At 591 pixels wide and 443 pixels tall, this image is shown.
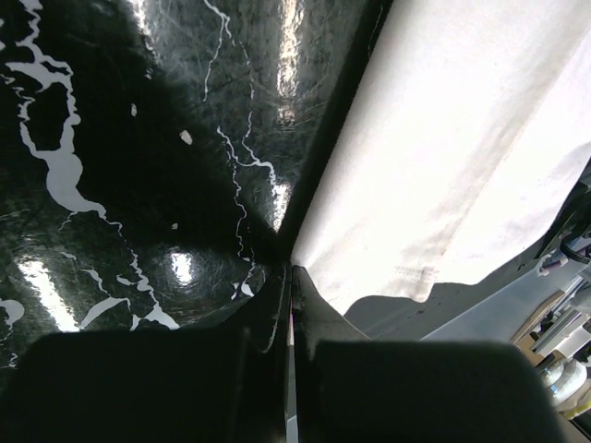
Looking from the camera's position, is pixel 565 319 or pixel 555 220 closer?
pixel 555 220

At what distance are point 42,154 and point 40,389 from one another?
0.07 m

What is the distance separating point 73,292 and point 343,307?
128 millimetres

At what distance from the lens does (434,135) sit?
0.14 meters

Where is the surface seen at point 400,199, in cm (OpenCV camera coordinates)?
(4.6, -1.1, 16.0)

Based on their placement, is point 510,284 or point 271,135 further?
point 510,284

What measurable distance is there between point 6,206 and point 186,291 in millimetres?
64

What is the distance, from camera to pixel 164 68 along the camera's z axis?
8.3 cm

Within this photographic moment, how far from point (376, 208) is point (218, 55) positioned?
0.301ft

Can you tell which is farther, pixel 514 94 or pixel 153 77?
pixel 514 94

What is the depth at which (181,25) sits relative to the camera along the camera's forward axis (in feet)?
0.26

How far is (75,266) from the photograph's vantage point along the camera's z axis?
0.335ft

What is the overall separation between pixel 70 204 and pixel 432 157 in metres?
0.13

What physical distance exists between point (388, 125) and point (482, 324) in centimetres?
43.7

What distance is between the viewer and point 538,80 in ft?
0.53

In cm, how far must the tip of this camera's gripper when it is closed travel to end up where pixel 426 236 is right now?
8.6

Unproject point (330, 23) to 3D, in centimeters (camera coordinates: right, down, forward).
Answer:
(0.9, -5.6, 9.9)

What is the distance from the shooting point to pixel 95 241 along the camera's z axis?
10.1 cm

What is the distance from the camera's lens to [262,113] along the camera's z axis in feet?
0.34

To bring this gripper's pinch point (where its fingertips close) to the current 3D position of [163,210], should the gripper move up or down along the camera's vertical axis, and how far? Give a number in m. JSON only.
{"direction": "up", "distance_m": 0.023}

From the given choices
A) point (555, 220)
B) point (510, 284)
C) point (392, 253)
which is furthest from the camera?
point (510, 284)

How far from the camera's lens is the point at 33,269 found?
0.10m

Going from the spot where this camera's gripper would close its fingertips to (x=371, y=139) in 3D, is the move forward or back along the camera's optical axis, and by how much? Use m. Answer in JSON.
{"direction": "back", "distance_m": 0.022}

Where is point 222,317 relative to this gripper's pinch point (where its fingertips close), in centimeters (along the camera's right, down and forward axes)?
(-3.0, 2.1, 0.6)

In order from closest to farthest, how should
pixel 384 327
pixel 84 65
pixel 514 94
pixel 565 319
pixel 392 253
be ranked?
pixel 84 65 < pixel 514 94 < pixel 392 253 < pixel 384 327 < pixel 565 319

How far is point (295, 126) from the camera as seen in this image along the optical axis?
0.11m

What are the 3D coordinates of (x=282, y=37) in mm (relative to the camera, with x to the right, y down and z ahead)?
(-4, -49, 94)
